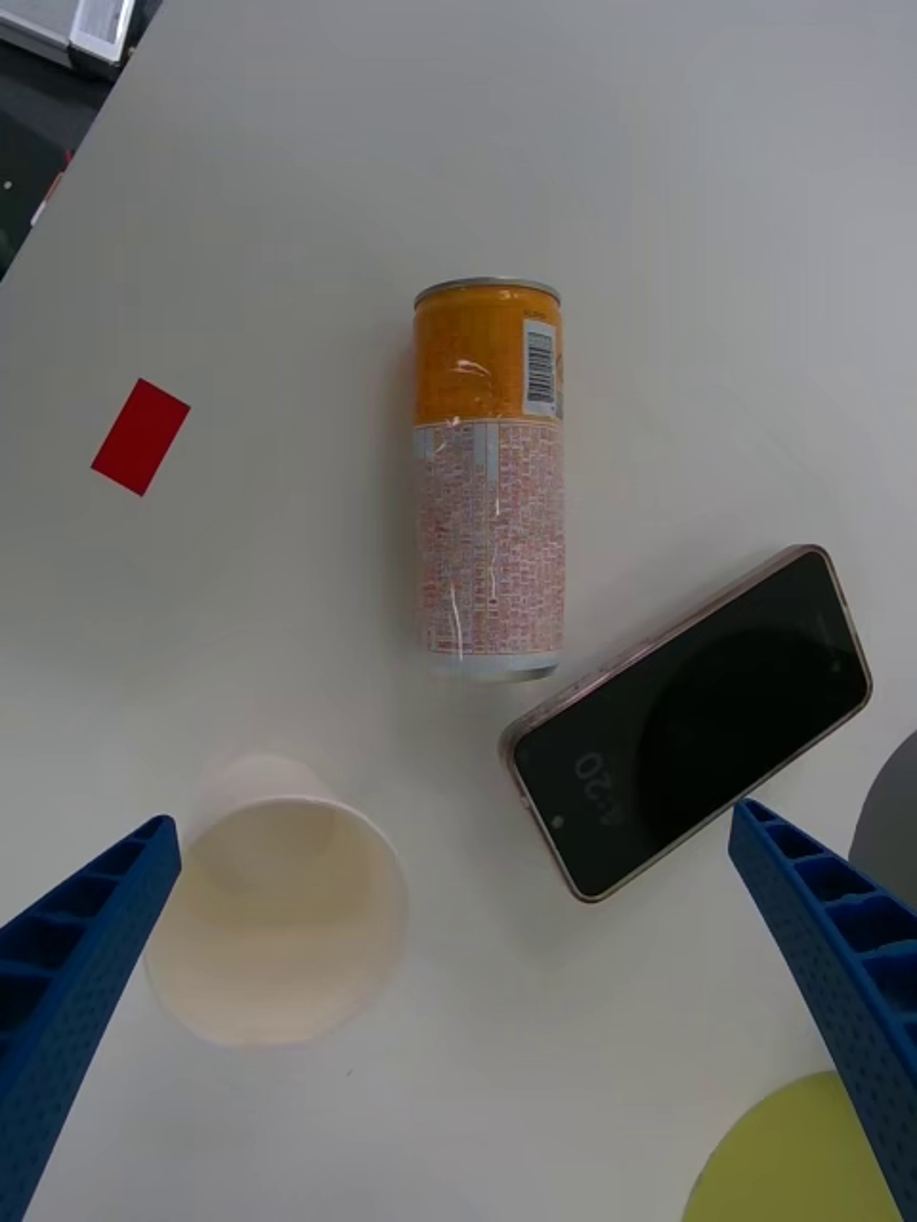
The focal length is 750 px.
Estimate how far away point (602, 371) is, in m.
0.311
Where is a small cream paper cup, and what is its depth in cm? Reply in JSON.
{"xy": [279, 925], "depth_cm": 25.8}
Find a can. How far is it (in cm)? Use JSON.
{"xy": [490, 506], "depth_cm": 24.7}
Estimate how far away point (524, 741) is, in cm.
27.0
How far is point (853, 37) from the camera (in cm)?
33.8
